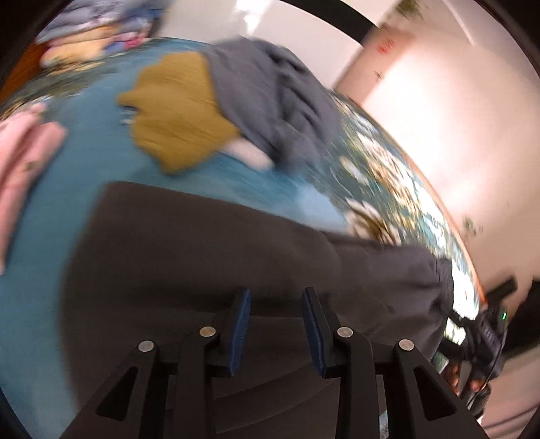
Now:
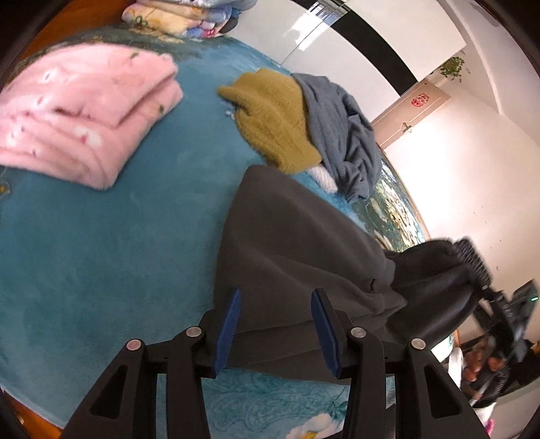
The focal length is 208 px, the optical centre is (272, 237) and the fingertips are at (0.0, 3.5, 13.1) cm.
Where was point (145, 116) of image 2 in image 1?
[12, 187]
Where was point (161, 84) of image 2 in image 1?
[24, 142]
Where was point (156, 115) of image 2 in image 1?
[24, 177]
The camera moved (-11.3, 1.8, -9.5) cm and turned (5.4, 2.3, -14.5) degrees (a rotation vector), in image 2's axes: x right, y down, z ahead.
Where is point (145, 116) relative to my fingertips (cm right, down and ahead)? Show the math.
Same point in image 1: (12, 187)
Lens distortion: too large to triangulate
Estimated depth ~ 16.7 cm
Right of the camera ~ -13.9 cm
Down from the camera ~ -13.3 cm
Offset = (right, down, depth) - fingertips = (-13.9, -13.3, 16.7) - (0.0, 3.5, 13.1) = (-13.9, -16.8, 3.6) cm
Between the fingers? no
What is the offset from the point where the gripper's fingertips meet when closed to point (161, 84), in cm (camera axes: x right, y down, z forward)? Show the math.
Same point in image 1: (24, 142)
Lens distortion: too large to triangulate
Estimated depth ~ 17.7 cm
Right of the camera ~ -13.8 cm
Down from the camera ~ -19.1 cm
Offset = (right, down, depth) - fingertips = (-13.8, -19.1, 17.7) - (0.0, 3.5, 13.1) = (-13.8, -22.6, 4.6) cm
Between the fingers? no
